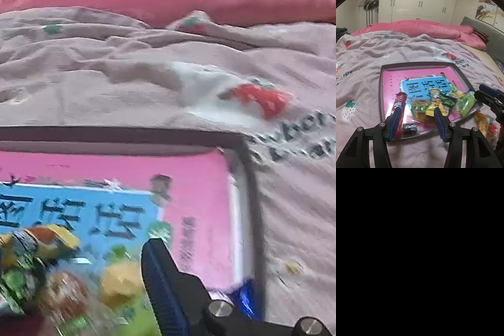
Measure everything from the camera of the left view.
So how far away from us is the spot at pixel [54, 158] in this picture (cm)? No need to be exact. About 31 centimeters.
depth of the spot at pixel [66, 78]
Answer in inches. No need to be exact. About 16 inches.
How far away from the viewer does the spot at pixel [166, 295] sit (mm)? About 93 millimeters.
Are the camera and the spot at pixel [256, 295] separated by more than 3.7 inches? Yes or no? Yes.
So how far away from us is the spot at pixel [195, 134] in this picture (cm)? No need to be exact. About 30 centimeters.
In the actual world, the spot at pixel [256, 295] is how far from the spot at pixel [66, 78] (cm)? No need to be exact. About 36 centimeters.
